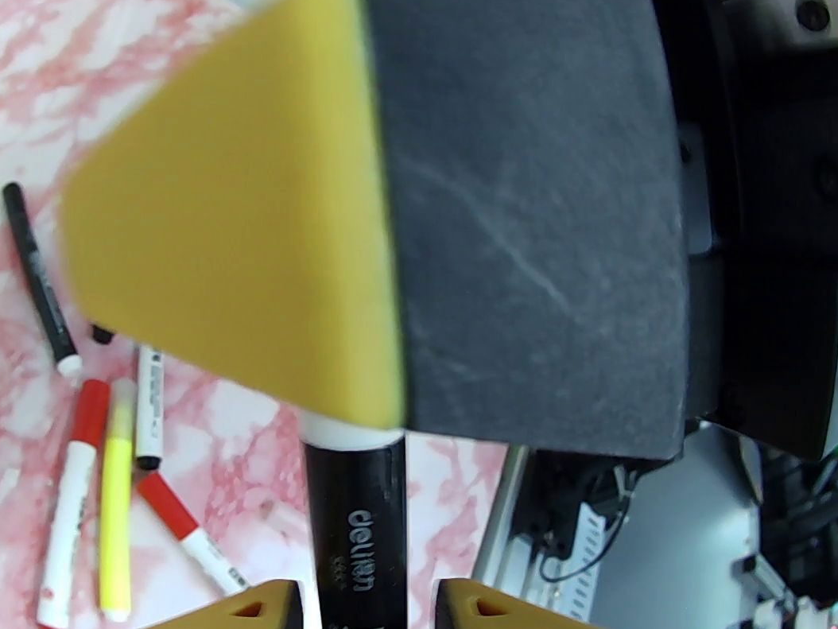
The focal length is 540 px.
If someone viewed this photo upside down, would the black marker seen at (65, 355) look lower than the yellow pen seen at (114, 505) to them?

yes

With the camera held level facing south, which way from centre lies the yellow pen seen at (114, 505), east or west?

east

